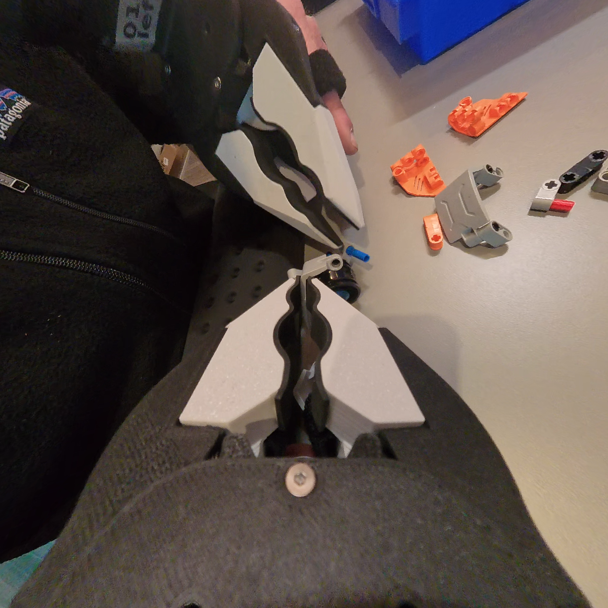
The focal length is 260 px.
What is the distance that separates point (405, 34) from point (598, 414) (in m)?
0.273

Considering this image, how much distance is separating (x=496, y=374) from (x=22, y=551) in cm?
29.9

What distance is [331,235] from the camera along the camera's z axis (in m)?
0.157

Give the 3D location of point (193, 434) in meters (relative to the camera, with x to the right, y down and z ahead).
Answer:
(-0.026, 0.031, 0.061)

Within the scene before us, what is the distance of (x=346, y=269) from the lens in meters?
0.141

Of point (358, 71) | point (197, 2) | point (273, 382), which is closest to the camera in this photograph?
point (273, 382)

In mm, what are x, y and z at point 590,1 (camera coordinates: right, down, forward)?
(194, -206, 173)

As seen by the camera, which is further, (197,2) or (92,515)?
(197,2)

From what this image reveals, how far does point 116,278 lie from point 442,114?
26.2cm

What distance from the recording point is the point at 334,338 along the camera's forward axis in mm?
90

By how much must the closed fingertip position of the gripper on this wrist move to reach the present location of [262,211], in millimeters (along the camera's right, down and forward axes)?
(-36, -64, 64)

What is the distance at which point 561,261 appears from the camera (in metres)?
0.127

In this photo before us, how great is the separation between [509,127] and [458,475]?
0.214 metres

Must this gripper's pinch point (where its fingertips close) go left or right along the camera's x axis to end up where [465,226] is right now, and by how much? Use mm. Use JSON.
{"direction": "right", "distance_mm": 91}

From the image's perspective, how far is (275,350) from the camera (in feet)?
0.277

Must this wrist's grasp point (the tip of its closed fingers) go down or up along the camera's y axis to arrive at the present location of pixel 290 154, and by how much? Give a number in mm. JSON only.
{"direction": "up", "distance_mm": 91}

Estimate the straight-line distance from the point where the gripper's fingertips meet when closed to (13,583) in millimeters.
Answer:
2165

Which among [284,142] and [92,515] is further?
[284,142]

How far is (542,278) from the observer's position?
128mm

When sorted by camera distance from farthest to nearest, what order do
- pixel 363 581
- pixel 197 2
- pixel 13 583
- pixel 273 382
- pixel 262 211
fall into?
pixel 13 583 → pixel 262 211 → pixel 197 2 → pixel 273 382 → pixel 363 581

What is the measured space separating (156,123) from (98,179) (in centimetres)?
12.9

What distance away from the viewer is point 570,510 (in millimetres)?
97

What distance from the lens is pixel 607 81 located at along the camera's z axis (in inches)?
5.87

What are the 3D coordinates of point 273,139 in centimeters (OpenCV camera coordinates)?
(-2.1, -11.1, 17.3)

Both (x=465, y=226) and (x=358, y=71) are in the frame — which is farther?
(x=358, y=71)

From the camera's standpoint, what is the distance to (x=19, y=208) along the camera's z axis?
14.2cm

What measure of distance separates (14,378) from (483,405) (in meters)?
0.232
